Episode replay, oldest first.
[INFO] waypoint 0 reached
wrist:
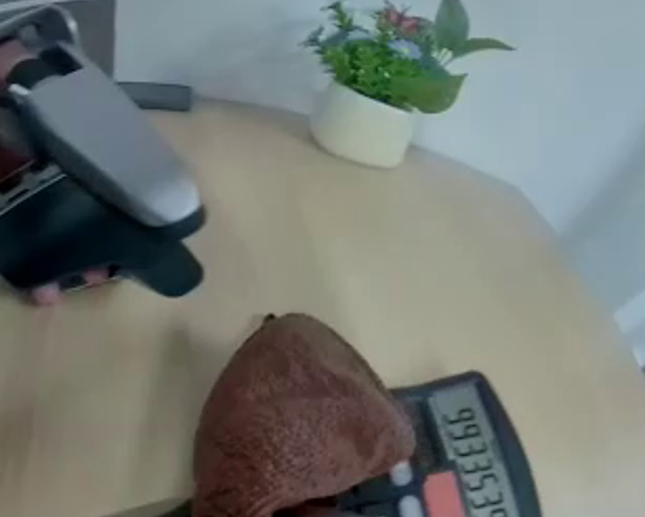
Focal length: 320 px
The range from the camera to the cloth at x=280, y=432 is 8.4 cm.
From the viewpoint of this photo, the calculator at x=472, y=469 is 12.6 cm away.
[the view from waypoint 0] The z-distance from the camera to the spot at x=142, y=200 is 8.6 cm.
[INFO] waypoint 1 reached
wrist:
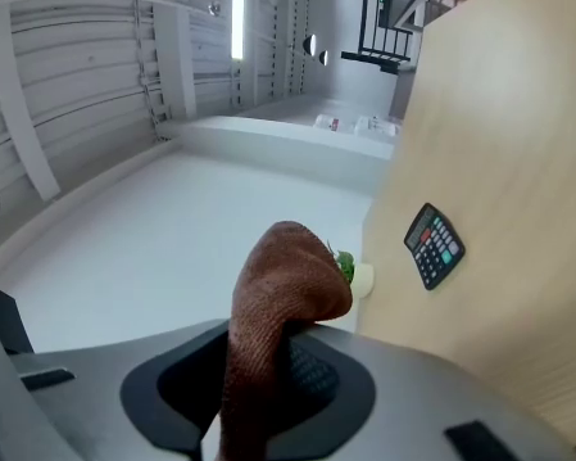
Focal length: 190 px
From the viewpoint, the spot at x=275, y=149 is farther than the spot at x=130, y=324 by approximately 96.0 cm.
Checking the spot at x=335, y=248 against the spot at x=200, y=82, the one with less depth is the spot at x=335, y=248.
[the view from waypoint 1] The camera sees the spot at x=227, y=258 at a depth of 84.7 cm.
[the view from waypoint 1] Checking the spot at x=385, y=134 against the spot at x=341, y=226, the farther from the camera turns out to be the spot at x=385, y=134.
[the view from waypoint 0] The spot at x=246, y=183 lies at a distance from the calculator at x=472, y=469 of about 26.7 cm.
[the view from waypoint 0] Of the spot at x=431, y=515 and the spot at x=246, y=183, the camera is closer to the spot at x=431, y=515.
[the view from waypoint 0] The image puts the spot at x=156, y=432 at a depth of 11.2 cm.
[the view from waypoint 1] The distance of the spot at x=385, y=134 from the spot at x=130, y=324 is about 246.8 cm.
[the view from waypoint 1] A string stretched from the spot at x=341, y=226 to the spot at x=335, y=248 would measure 18.6 cm.
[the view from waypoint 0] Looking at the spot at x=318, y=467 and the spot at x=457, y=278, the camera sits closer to the spot at x=318, y=467.
